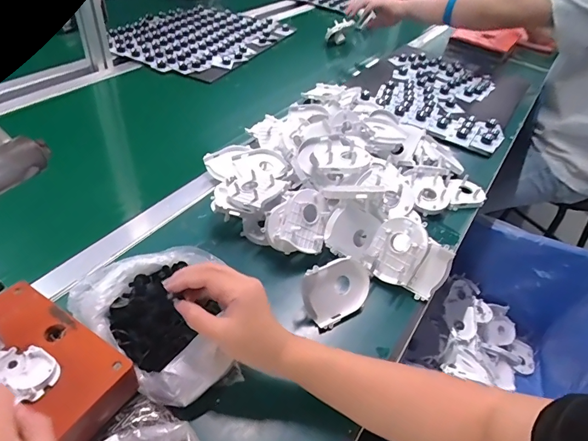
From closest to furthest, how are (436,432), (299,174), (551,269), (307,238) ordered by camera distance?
(436,432)
(307,238)
(299,174)
(551,269)

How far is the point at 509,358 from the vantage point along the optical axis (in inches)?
32.50

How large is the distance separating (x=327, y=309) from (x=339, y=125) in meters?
0.352

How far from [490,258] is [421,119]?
13.11 inches

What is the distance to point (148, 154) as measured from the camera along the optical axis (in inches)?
42.99

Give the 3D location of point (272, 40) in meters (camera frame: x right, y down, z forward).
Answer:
(-0.059, -0.468, 1.045)

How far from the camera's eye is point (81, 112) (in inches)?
35.87

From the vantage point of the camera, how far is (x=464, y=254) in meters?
0.877

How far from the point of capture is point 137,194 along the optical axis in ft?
3.764

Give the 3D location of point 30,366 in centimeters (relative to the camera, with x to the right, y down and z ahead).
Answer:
(-21.3, 11.8, 29.8)

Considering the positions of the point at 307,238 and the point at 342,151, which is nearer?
the point at 307,238

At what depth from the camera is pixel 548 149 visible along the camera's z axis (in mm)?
1073

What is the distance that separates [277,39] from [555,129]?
0.751 metres

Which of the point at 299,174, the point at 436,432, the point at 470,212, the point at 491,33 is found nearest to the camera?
the point at 436,432

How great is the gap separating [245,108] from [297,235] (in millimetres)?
700

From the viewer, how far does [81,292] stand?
39.9 cm

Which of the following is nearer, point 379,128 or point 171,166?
point 379,128

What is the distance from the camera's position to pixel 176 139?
1.107 m

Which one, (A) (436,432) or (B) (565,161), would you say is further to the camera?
(B) (565,161)

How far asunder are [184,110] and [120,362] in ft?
2.804

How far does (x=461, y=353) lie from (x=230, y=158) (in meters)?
0.562

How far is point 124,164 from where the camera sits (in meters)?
1.060

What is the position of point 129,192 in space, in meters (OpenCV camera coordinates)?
(-0.485, -0.081, 1.128)
